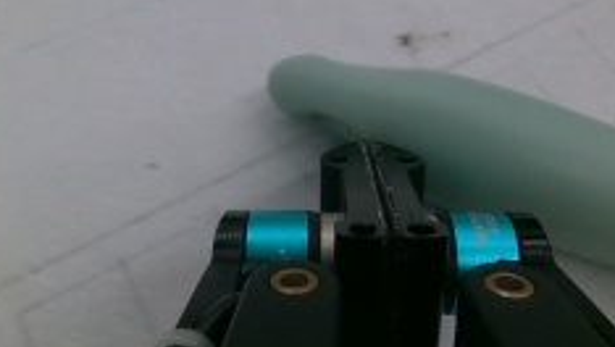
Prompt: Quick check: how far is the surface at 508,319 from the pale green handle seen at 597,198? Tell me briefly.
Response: Around 0.038 metres, point to point.

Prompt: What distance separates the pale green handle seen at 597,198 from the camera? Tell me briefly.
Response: 0.088 metres from the camera.

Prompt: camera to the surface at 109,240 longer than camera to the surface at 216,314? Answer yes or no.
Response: Yes.

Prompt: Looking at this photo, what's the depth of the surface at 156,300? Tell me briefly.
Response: Depth: 0.107 metres.

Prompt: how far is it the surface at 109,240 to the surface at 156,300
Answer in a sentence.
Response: I'd say 0.016 metres.

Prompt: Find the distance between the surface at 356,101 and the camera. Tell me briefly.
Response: Maybe 0.096 metres.

